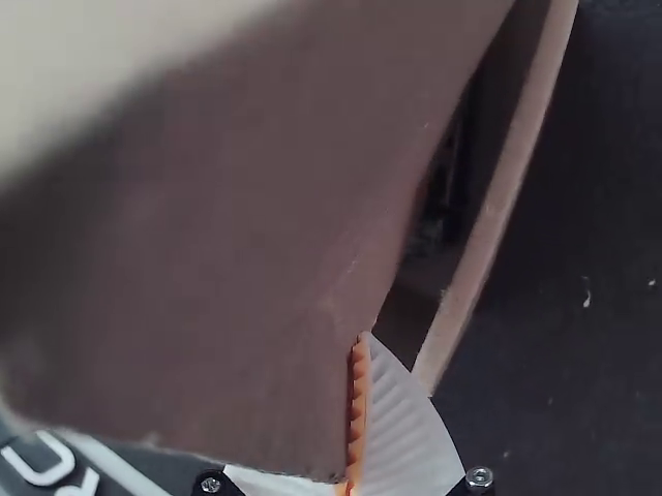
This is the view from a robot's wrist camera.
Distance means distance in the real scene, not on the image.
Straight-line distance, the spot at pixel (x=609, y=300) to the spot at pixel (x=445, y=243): 6.7cm.
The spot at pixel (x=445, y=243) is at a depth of 20.7cm.
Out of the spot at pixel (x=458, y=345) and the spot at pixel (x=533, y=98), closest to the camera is the spot at pixel (x=533, y=98).
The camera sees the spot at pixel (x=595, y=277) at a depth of 18.7cm.
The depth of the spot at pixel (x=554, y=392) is 20.1cm.
